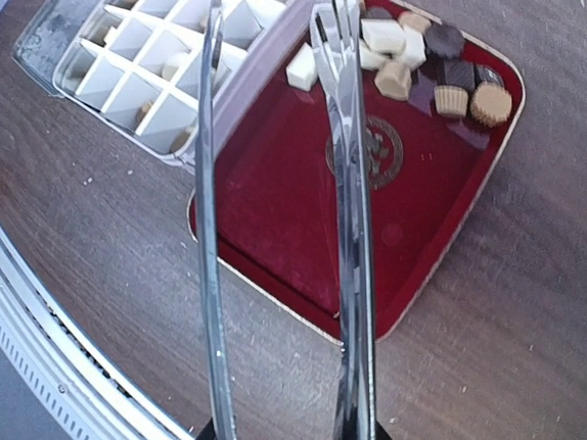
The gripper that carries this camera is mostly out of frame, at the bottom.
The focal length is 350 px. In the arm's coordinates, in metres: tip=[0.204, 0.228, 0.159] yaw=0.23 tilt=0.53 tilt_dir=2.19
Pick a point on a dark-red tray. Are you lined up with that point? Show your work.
Dark-red tray: at (276, 201)
Where the gripper would land: (334, 339)
Error right in the picture ≈ -0.041 m
Error up in the picture ≈ 0.095 m
Picture right, in the arm's axes = (cos(yaw), sin(yaw)) = (cos(0.23), sin(0.23)) = (0.974, 0.228)
Picture up, in the arm's axes = (-sin(yaw), cos(yaw)) = (-0.228, 0.974)
Move = error right × picture right + error up × picture up = -0.041 × (0.974, 0.228) + 0.095 × (-0.228, 0.974) = (-0.062, 0.083) m
Target = tip + move = (0.204, 0.228) + (-0.062, 0.083) = (0.142, 0.311) m
Distance to move = √((-0.062)² + 0.083²) = 0.104 m
Lined up (within 0.02 m)? 0.104 ≥ 0.02, so no
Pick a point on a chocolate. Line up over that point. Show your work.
Chocolate: at (444, 40)
Where the gripper would land: (334, 339)
Error right in the picture ≈ 0.089 m
Error up in the picture ≈ 0.203 m
Picture right, in the arm's axes = (cos(yaw), sin(yaw)) = (cos(0.23), sin(0.23)) = (0.974, 0.228)
Picture up, in the arm's axes = (-sin(yaw), cos(yaw)) = (-0.228, 0.974)
Move = error right × picture right + error up × picture up = 0.089 × (0.974, 0.228) + 0.203 × (-0.228, 0.974) = (0.040, 0.218) m
Target = tip + move = (0.204, 0.228) + (0.040, 0.218) = (0.244, 0.446) m
Distance to move = √(0.040² + 0.218²) = 0.222 m
Already lined up (within 0.02 m)? 0.222 ≥ 0.02, so no
